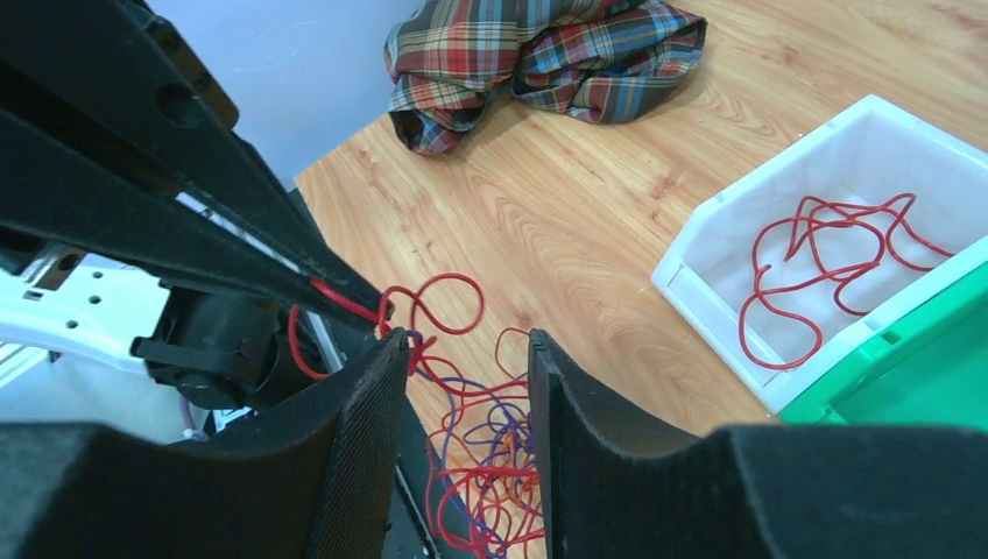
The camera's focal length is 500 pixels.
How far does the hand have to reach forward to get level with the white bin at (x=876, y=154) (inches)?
About 7.9 in along the axis.
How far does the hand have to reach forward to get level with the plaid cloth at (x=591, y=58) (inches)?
About 14.7 in along the axis.
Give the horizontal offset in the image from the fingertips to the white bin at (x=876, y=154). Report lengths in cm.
26.7 cm right to line up with the white bin at (x=876, y=154).
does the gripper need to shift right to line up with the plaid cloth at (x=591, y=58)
yes
